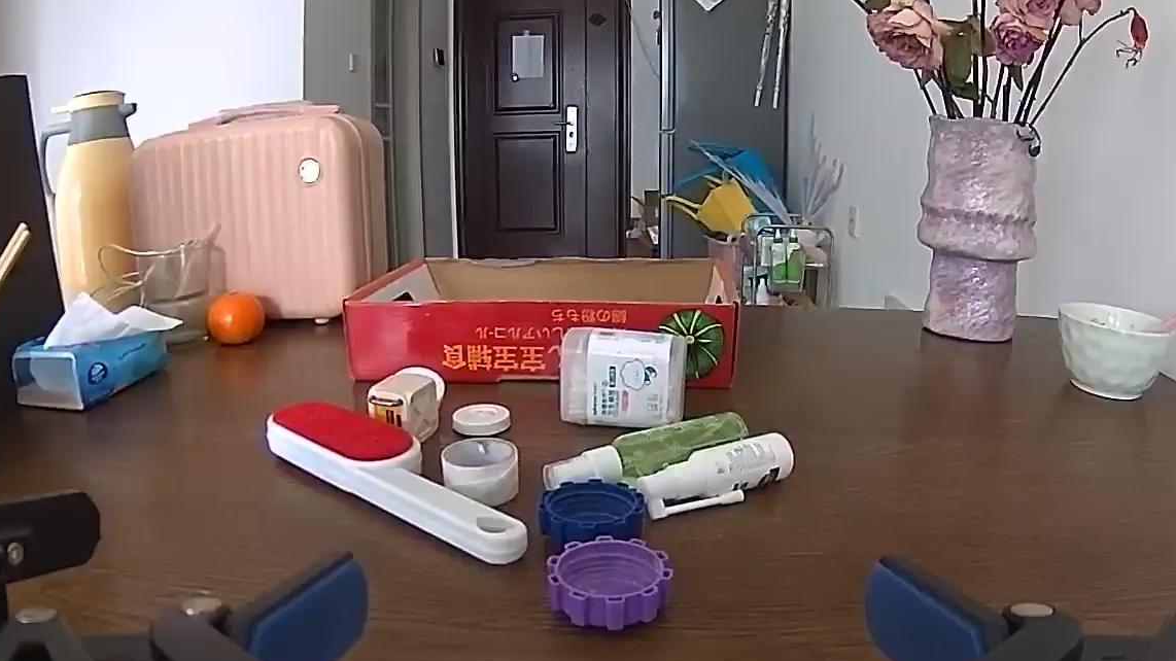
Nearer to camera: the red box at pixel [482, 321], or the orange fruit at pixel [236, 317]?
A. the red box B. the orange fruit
A. the red box

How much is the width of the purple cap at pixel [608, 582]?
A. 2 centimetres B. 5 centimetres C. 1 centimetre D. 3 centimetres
B. 5 centimetres

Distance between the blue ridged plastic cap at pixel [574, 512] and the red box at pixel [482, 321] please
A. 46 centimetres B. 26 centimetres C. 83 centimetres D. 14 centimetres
B. 26 centimetres

